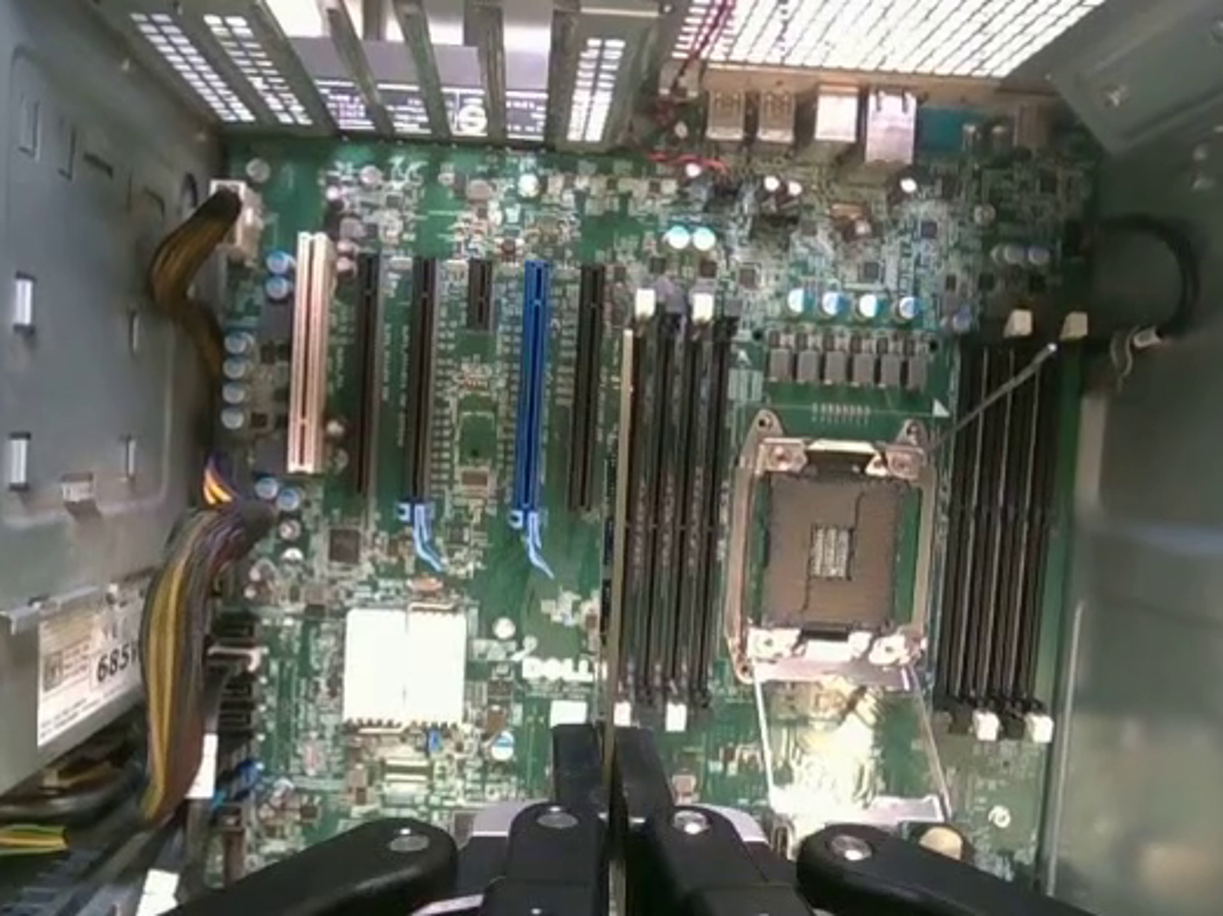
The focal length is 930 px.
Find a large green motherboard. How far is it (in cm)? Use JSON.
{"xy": [439, 607], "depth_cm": 33.9}
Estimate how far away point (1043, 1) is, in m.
0.252
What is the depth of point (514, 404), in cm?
34.2
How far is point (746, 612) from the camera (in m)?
0.345
